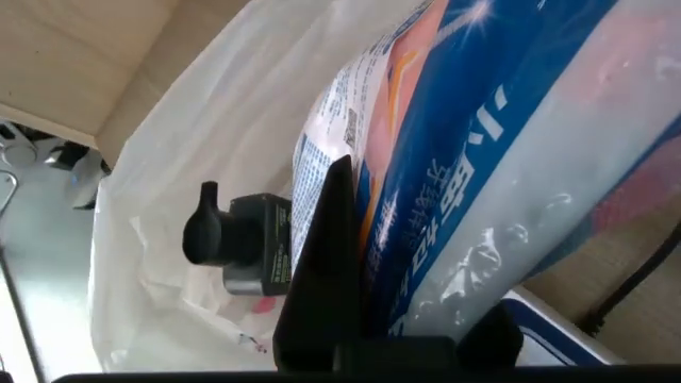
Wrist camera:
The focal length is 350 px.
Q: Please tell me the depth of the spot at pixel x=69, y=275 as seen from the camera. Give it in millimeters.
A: 1850 millimeters.
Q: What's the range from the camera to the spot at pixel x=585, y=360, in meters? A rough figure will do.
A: 0.15 meters.
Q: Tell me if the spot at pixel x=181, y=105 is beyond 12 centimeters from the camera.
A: Yes.
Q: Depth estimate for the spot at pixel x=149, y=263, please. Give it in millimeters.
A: 290 millimeters.
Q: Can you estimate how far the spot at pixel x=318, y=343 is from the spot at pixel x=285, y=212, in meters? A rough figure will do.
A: 0.16 meters.
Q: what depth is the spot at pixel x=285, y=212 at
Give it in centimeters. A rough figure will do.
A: 22 centimeters.
